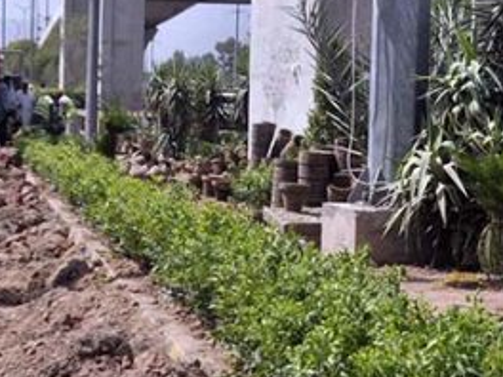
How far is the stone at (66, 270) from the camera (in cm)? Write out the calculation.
Edge pixels: (49, 286), (86, 259)
Physical size ≈ 32.8 cm
Size in pixels = √((86 − 49)² + (286 − 259)²) = 46 px
Focal length ≈ 1500 px
Distance from the camera = focal length × physical size / size in pixels = 1500 × 32.8 / 46 = 1069.6 cm
